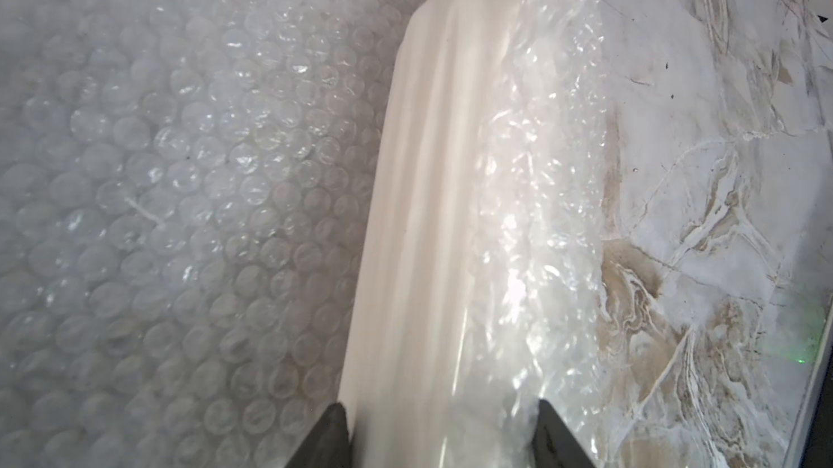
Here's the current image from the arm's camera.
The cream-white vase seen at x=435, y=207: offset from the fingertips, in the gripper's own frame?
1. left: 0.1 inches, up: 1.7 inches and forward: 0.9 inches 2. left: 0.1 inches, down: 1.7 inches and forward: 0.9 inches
1
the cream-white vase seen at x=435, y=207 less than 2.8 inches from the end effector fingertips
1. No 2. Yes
2
